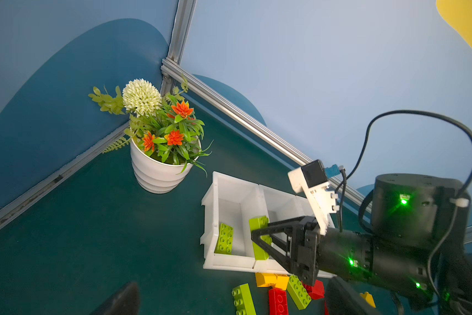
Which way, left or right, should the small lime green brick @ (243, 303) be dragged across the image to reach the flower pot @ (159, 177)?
Left

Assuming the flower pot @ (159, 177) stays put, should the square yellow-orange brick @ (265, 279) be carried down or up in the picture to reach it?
Up

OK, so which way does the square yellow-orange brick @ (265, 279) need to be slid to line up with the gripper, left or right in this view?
Left

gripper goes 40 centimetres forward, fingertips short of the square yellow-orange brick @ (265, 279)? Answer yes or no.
No

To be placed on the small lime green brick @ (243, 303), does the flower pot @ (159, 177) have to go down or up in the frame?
Down

